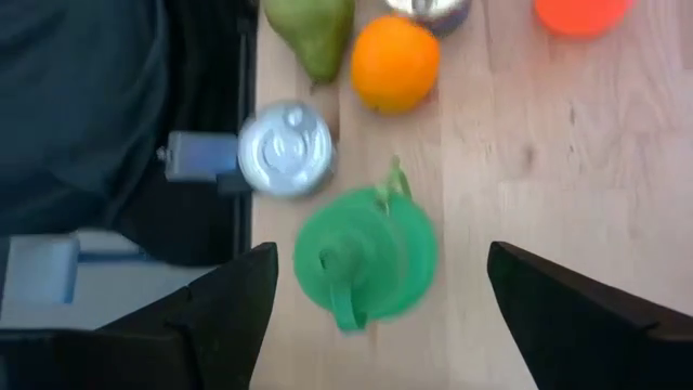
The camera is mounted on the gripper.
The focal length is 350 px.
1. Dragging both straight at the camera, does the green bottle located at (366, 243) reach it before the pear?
Yes
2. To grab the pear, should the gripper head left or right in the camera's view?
Left
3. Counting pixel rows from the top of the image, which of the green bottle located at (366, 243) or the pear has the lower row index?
The pear
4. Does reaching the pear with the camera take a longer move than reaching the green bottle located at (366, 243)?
Yes
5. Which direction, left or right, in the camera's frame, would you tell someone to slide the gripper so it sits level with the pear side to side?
Left
